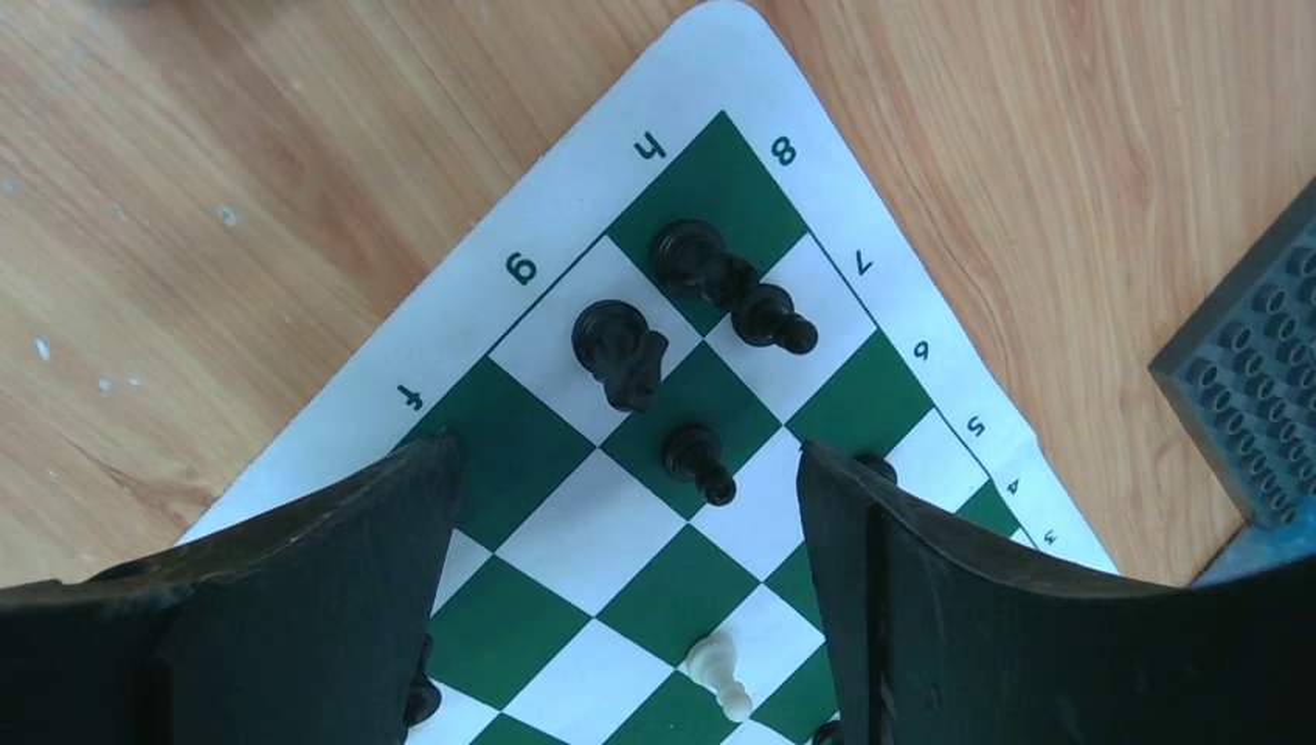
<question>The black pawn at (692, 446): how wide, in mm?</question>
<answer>13</answer>
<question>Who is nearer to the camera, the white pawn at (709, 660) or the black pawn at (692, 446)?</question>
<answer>black pawn</answer>
